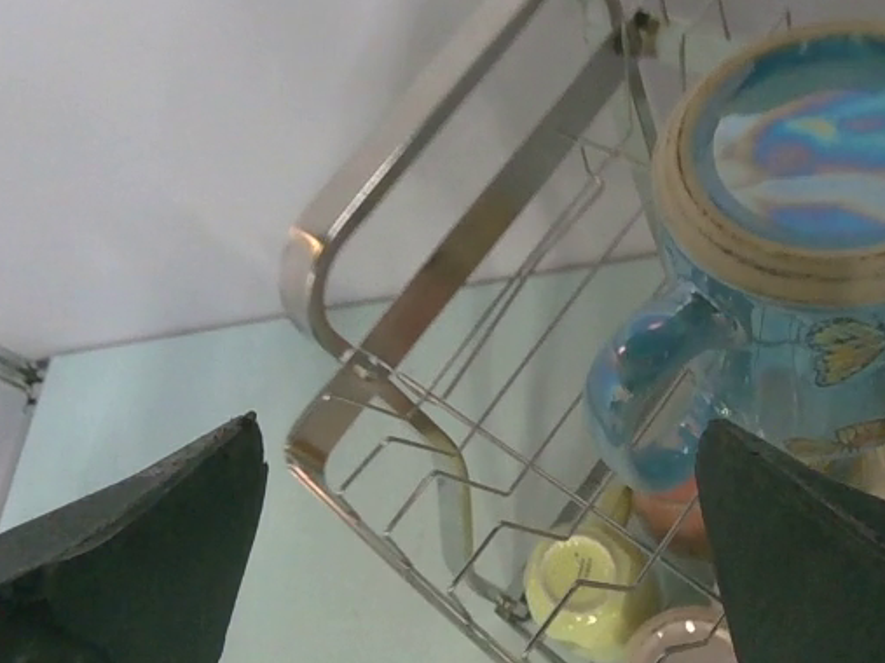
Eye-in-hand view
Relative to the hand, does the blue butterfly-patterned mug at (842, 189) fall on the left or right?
Right, judging by the image.

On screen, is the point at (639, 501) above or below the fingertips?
In the camera image, the point at (639, 501) is below the fingertips.

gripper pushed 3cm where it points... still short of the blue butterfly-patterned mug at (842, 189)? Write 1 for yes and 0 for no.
1

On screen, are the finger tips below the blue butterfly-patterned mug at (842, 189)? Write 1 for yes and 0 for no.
1.

